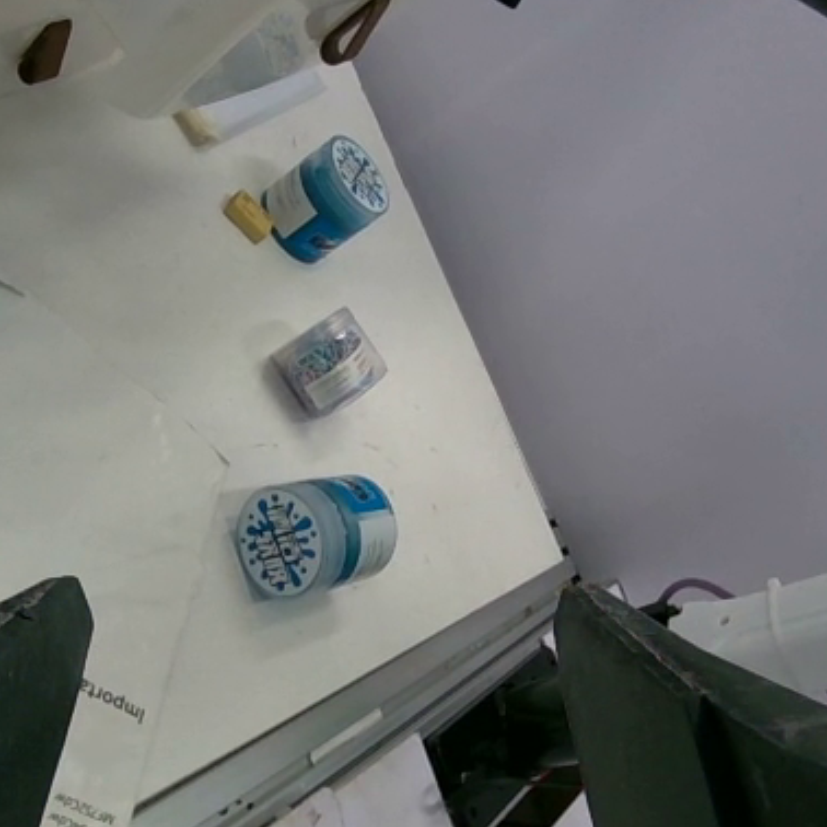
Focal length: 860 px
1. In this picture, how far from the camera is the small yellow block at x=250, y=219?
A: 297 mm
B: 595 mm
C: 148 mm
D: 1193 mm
B
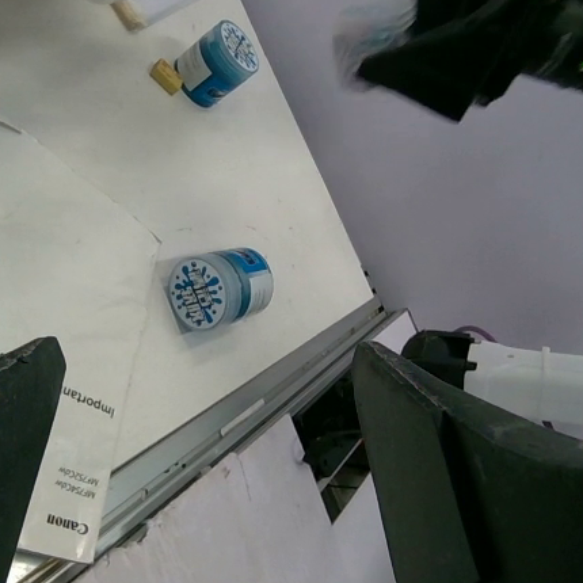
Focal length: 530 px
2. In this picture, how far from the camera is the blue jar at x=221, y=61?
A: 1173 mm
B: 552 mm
B
